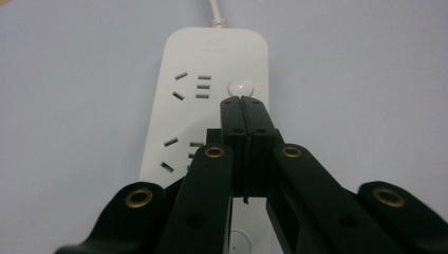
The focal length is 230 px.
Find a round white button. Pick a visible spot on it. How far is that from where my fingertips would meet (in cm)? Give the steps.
Where the fingertips would meet: pixel (234, 117), depth: about 10.8 cm
Round white button: pixel (241, 86), depth: about 14.1 cm
Ahead = object depth - fingertip depth = 14.1 - 10.8 = 3.3 cm
Right of the fingertips: about 0.6 cm
Down from the fingertips: about -2.0 cm
Distance = sqrt(ahead^2 + right^2 + down^2) = sqrt(3.3^2 + 0.6^2 + (-2.0)^2) = 3.9 cm
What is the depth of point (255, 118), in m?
0.092
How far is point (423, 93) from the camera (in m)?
0.173
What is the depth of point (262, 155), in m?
0.082
